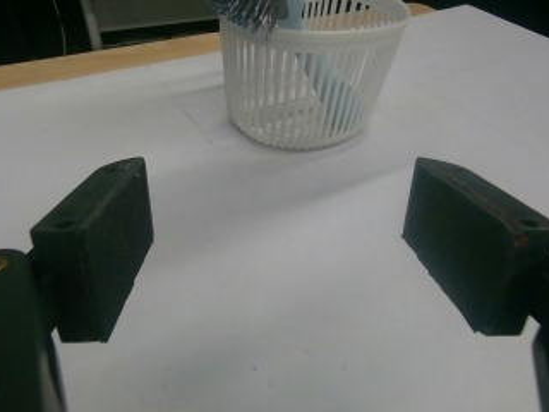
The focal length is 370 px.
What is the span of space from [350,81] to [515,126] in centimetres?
19.8

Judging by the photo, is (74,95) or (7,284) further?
(74,95)

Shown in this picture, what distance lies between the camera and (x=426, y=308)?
0.207 meters

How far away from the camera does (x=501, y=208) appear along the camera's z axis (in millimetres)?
81

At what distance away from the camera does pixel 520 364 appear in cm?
18.9

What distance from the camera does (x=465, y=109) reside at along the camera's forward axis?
373 mm

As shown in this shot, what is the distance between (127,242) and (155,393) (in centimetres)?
10.4

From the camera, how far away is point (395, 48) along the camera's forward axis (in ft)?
0.888

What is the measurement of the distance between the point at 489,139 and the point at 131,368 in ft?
1.101

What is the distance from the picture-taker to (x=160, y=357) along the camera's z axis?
173 millimetres

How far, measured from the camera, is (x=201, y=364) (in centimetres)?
17.3

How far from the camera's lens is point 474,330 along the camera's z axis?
86 millimetres

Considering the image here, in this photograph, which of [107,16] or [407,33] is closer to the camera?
[407,33]

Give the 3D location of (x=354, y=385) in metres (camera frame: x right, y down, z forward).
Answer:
(0.037, 0.083, 0.173)

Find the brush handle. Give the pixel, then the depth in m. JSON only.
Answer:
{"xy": [326, 81], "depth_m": 0.254}

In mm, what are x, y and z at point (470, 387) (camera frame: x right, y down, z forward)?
(93, 86, 179)

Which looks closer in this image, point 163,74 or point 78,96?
point 78,96

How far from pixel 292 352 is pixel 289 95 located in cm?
16.5
